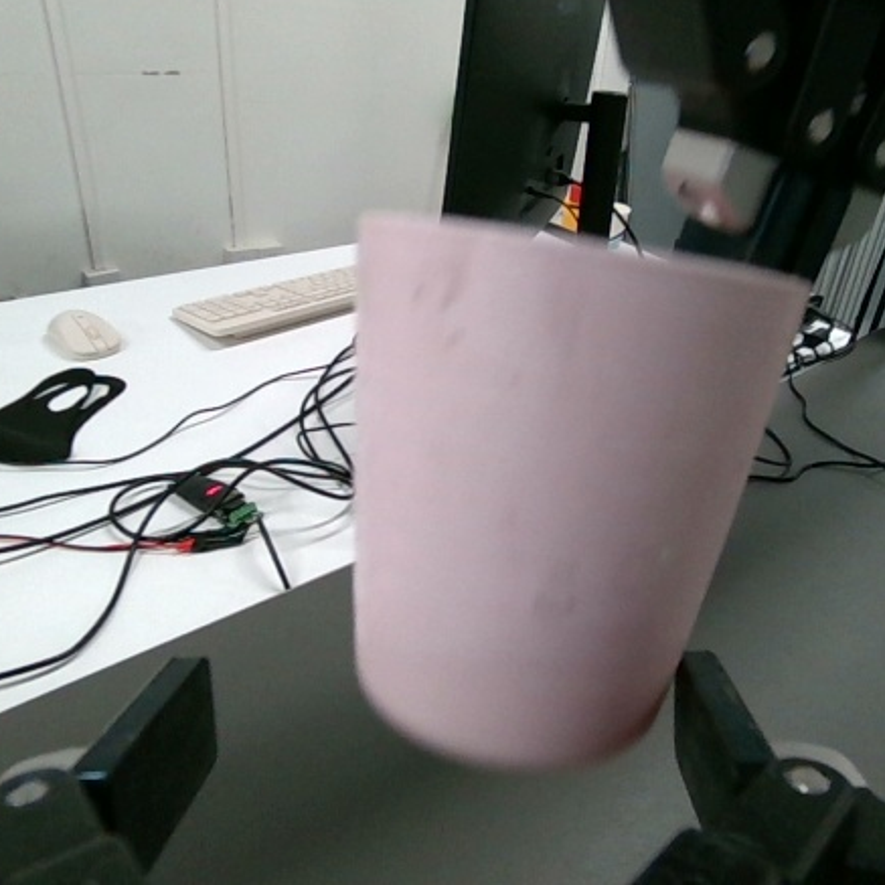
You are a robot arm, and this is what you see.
Not the length, the width: how wide is the cup in inches? -> about 2.3 in
Need depth of the cup from the camera. (in inches) -> about 4.1 in
